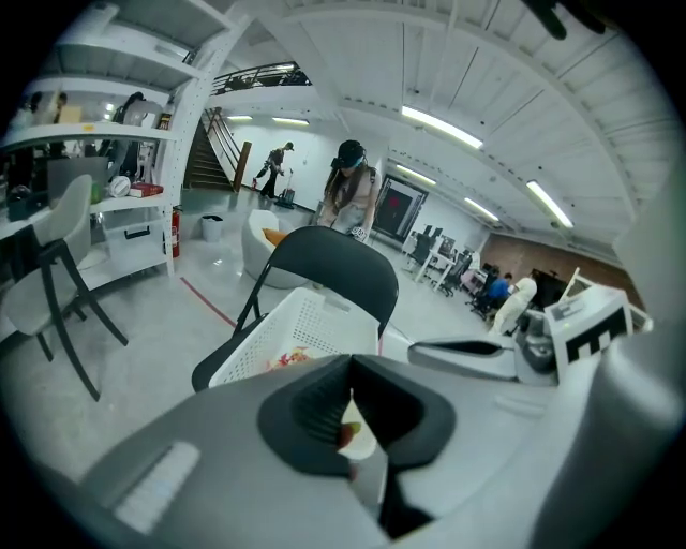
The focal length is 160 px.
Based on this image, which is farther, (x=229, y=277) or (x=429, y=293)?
(x=429, y=293)

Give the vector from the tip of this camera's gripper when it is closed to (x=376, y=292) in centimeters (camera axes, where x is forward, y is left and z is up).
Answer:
(38.1, -8.0, -0.3)

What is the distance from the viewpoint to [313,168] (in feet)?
12.51

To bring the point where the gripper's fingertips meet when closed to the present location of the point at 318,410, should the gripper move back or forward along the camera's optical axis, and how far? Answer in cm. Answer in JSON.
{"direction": "back", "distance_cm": 3.7}

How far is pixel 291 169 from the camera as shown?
12.848ft

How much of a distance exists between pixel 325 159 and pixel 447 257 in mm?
3818

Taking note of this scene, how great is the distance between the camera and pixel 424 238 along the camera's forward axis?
324.2 cm

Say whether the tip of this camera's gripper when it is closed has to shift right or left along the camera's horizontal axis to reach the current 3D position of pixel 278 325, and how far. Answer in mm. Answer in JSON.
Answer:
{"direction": "left", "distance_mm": 185}

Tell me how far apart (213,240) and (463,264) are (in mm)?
4289

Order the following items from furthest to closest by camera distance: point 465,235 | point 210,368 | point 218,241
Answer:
point 465,235
point 218,241
point 210,368

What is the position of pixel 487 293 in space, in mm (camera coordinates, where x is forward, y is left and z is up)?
(3103, -3267, -452)

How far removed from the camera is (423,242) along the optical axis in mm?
3255

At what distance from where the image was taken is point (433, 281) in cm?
396.2

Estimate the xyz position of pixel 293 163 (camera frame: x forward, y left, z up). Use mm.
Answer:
(3855, 1527, 3078)

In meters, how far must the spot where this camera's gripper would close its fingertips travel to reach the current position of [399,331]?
1.59

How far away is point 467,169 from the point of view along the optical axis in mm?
2821

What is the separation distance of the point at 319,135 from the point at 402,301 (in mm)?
4521

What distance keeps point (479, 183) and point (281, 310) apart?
4.95 metres

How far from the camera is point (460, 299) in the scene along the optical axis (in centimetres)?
359.5

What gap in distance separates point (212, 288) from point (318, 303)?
3.646 feet

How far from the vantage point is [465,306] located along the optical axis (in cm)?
329.3

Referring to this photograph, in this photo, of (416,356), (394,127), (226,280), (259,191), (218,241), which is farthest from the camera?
(259,191)

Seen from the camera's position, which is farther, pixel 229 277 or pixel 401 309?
pixel 401 309

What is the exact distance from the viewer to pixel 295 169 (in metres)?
3.91

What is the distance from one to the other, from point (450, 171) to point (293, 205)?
4263 millimetres

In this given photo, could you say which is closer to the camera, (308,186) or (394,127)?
(394,127)

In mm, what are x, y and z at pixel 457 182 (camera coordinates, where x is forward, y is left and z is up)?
(3732, -3102, 2606)
